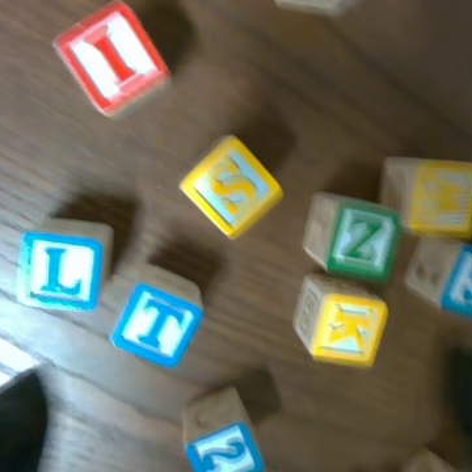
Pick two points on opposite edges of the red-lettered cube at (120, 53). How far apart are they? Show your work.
Physical size: about 3.0 cm
Endpoints: (79, 80), (147, 37)
Apparent size = sqrt((147 - 79)^2 + (80 - 37)^2) = 80 px
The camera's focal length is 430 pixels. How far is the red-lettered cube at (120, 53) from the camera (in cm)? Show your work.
Depth = focal length * physical size / apparent size = 430 * 3.0 / 80 = 16.1 cm
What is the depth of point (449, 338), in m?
0.238
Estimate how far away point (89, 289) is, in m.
0.172
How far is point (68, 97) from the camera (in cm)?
18.2
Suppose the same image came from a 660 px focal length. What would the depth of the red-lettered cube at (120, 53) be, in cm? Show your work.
Depth = focal length * physical size / apparent size = 660 * 3.0 / 80 = 24.8 cm
